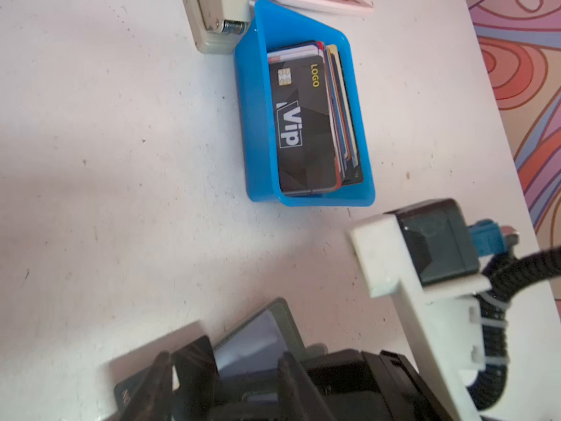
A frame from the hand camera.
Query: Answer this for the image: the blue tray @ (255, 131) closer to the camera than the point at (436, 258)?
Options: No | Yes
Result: No
